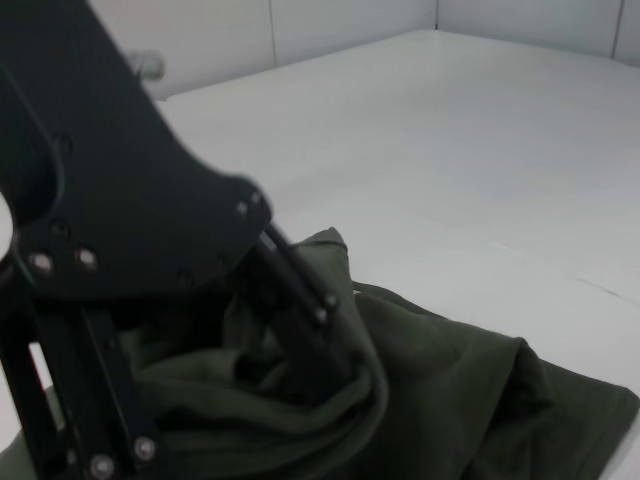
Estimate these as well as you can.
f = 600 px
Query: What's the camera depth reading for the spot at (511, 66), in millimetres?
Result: 977
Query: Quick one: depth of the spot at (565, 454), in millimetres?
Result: 314
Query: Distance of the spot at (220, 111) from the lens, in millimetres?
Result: 856
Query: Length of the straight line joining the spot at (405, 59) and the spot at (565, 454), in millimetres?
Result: 855
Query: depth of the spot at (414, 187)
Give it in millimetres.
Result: 612
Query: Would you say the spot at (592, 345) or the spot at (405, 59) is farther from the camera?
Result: spot at (405, 59)
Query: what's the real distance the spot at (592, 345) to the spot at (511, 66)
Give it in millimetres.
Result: 692
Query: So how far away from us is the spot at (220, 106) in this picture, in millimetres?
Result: 874
